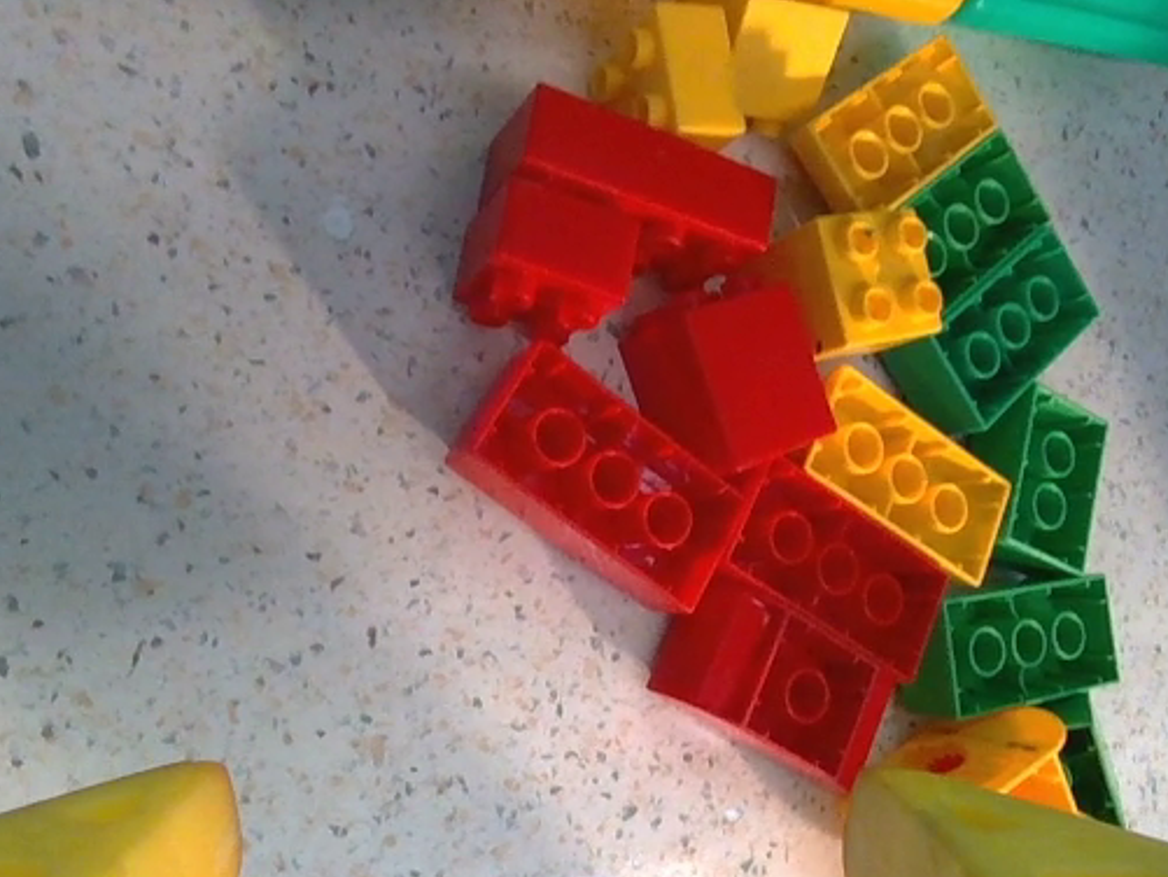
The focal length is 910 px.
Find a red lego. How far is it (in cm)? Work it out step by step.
Location: (721, 367)
Opposite edges: (702, 299), (754, 465)
Apparent span = sqrt((754 - 702)^2 + (465 - 299)^2) = 174 px
Actual span: about 4.0 cm
Depth = focal length * actual span / apparent span = 910 * 4.0 / 174 = 20.9 cm
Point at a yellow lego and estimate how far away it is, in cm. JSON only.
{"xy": [887, 460], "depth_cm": 23.6}
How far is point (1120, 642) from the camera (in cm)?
29.2
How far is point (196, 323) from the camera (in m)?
0.194
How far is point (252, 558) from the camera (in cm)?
19.4
